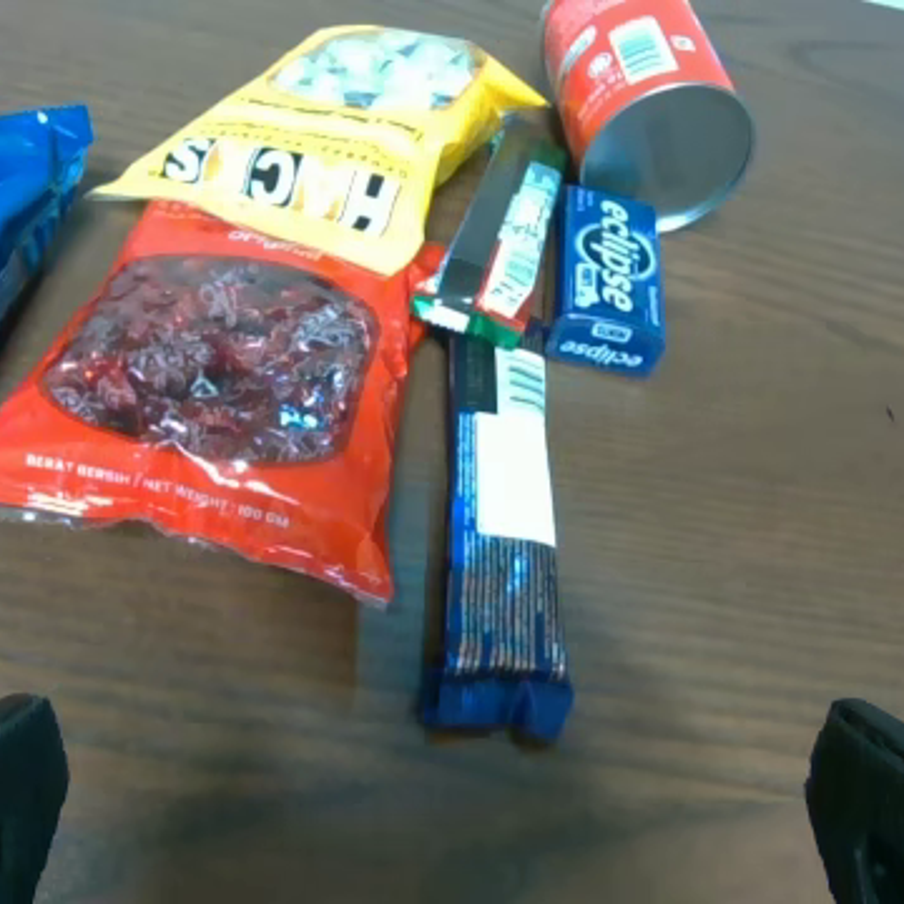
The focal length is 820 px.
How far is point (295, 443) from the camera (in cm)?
20.7
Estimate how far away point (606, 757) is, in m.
0.211
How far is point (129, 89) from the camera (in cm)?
33.5
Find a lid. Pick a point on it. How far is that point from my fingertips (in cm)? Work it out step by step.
Where the fingertips would meet: at (421, 742), depth ≈ 9.5 cm
Lid: at (671, 149), depth ≈ 31.5 cm
Ahead = object depth − fingertip depth = 31.5 − 9.5 = 22.0 cm
Right of the fingertips ≈ 9.5 cm
Down from the fingertips ≈ -15.2 cm
Total distance = √(ahead² + right² + down²) = √(22.0² + 9.5² + (-15.2)²) = 28.4 cm
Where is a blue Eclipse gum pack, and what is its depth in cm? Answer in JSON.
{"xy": [606, 337], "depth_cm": 27.9}
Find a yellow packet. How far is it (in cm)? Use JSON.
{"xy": [320, 151], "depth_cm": 28.0}
